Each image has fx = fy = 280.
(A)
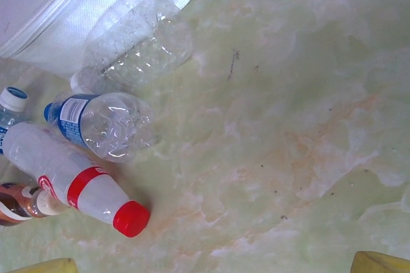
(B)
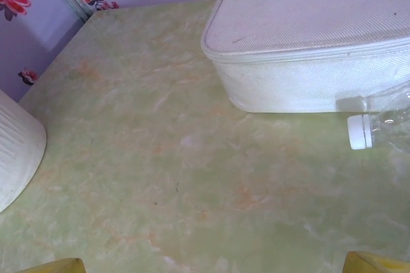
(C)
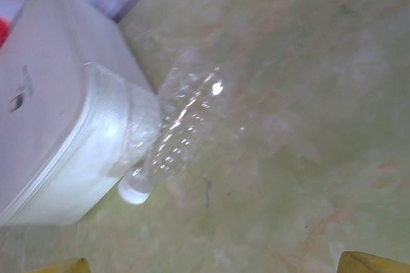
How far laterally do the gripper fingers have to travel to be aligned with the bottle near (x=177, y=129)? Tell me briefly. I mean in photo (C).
Roughly 0.035 m left for the bottle near (x=177, y=129).
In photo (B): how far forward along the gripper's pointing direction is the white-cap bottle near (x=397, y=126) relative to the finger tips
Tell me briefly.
Looks like 0.187 m.
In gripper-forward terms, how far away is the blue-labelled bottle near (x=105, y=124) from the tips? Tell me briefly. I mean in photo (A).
It's 0.159 m.
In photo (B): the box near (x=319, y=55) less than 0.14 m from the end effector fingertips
nope
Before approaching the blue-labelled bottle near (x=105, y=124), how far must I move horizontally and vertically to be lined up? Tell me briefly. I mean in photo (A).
Approximately 0.091 m left and 0.002 m up.
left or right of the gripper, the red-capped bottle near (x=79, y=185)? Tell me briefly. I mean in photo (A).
Left, I think.
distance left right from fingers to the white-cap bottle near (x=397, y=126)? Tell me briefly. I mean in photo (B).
About 0.183 m right, I think.
